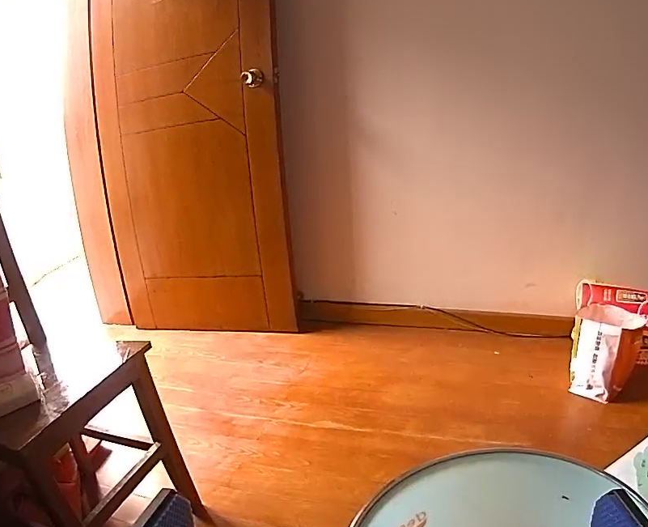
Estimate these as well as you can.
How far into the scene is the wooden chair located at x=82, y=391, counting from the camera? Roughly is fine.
0.8 m
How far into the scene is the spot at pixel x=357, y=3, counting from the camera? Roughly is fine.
1.6 m
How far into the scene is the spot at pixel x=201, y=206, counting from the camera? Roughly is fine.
1.8 m
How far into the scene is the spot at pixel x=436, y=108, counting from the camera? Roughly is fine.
1.6 m
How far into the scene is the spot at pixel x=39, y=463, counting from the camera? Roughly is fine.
0.7 m
